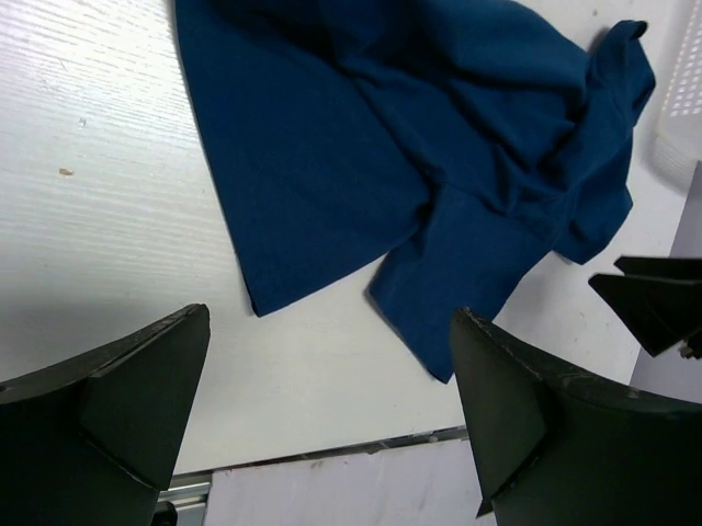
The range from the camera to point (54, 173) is 23.7 centimeters.
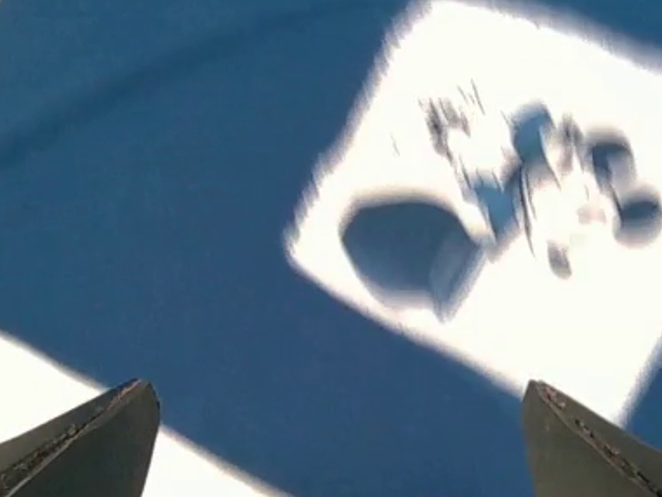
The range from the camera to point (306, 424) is 33.5 centimeters.
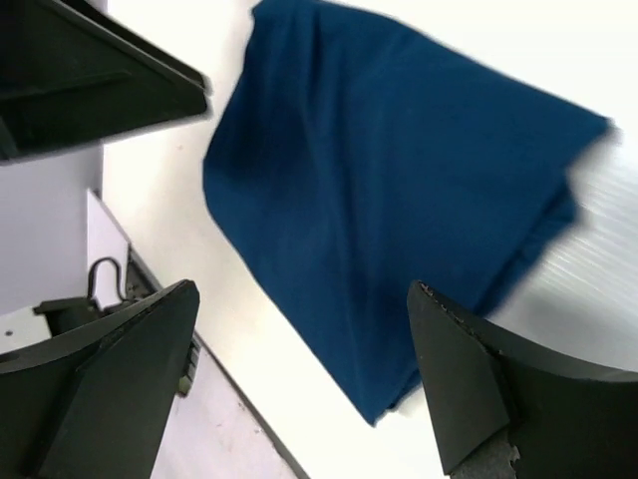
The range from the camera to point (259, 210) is 33.0 centimeters.
